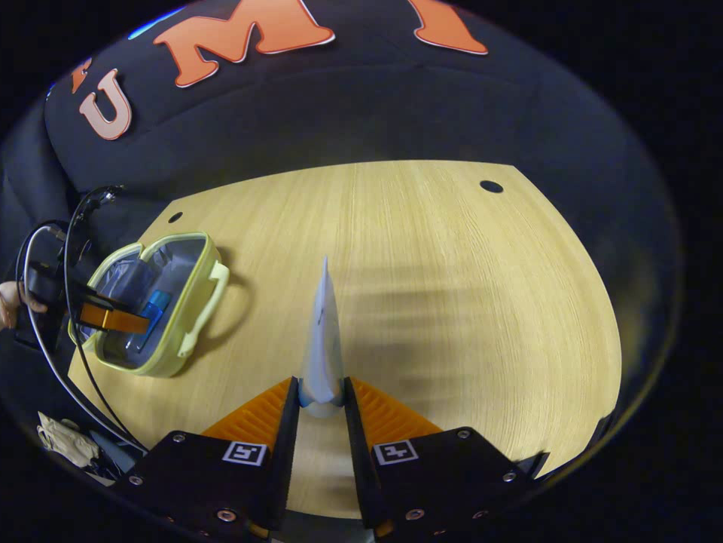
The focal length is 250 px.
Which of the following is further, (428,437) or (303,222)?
(303,222)

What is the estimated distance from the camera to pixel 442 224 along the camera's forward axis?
1.294 ft

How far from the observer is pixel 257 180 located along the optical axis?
1.985 ft

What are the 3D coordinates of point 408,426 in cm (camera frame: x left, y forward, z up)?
(-2.5, 8.5, -7.6)

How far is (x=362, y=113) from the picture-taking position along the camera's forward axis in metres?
0.42

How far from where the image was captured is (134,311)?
299 millimetres

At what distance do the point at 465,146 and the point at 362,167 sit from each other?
0.28m

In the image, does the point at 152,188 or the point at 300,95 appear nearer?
the point at 300,95

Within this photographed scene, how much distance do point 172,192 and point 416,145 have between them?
75.0 cm

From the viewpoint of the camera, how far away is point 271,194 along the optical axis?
0.53 meters

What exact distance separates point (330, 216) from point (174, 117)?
510mm

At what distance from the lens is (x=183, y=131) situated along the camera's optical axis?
388 mm

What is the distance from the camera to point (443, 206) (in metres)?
0.42

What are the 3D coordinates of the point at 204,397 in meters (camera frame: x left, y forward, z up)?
(0.202, 0.232, -0.194)

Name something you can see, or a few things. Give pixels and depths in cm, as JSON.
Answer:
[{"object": "bottle", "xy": [153, 309], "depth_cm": 29.9}, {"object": "pale squeeze tube", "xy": [322, 339], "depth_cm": 13.6}, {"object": "suitcase", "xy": [194, 302], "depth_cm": 27.6}, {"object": "wooden table", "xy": [435, 302], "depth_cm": 30.3}]

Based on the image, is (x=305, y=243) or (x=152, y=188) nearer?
(x=305, y=243)

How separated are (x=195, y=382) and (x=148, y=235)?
622 mm

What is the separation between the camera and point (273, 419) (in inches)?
3.41
